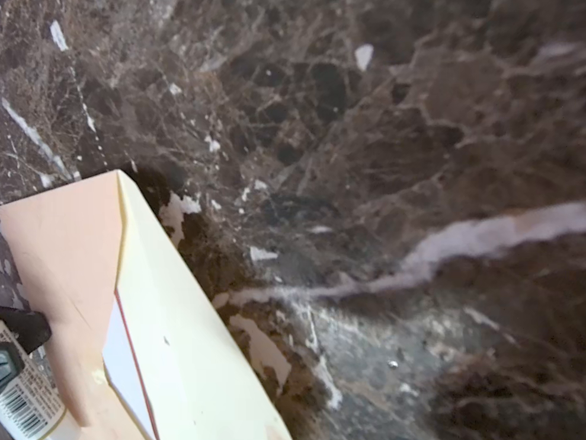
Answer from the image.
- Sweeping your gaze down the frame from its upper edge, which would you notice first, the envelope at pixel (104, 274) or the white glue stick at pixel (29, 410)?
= the envelope
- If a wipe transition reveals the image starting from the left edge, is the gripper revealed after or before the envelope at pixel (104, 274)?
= after
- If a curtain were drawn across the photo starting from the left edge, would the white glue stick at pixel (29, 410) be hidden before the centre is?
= yes
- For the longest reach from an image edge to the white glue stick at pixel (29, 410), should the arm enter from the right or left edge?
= right
